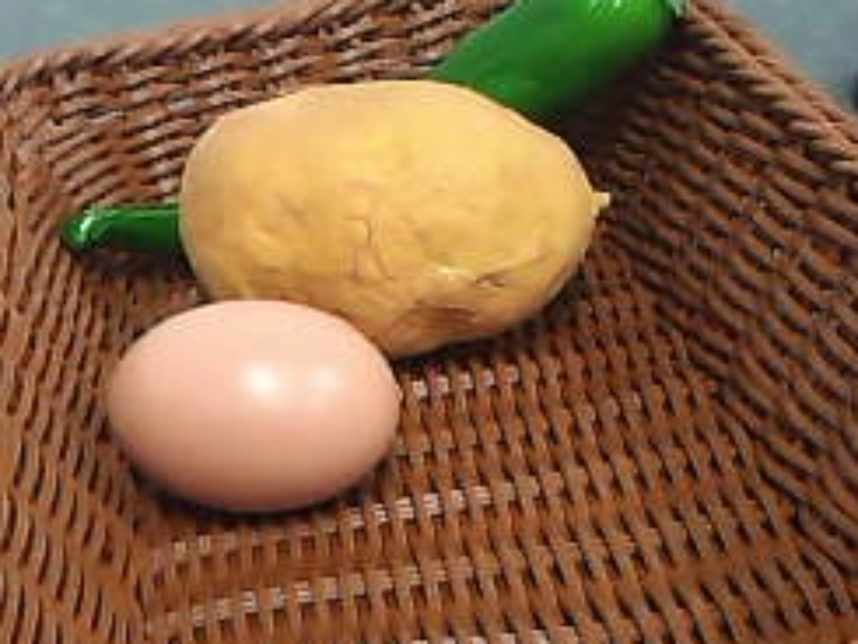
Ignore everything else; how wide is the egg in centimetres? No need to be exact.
6 cm
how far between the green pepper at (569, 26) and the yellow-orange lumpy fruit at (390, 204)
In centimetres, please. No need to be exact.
9 cm
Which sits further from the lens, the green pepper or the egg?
The green pepper
